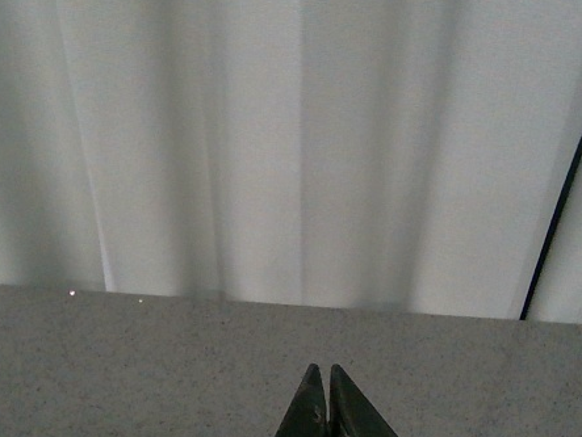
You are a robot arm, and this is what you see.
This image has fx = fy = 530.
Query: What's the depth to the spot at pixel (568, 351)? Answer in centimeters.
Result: 50.7
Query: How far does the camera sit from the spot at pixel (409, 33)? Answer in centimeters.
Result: 44.5
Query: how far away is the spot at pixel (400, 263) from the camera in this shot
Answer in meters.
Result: 0.558
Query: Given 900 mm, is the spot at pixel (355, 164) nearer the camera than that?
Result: Yes.
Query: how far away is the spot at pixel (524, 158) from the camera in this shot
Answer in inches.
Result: 18.5
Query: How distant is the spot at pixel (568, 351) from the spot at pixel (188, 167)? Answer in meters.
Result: 0.410
